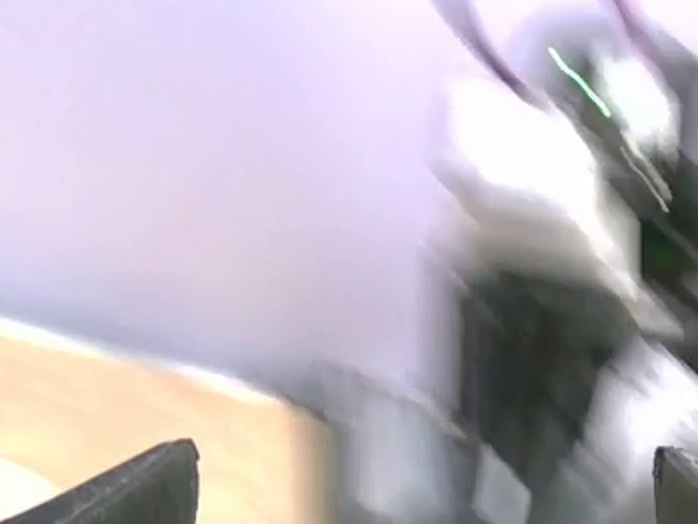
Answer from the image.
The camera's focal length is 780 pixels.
camera-to-spot at 83,257 distance (centimeters) ... 79
lens-to-spot at 117,103 distance (centimeters) ... 71
the spot at 325,417 depth estimate (centimeters) ... 81
distance from camera to the spot at 531,443 (centimeters) ... 29
dist the spot at 531,443 to the spot at 437,223 (centimeters) ... 48
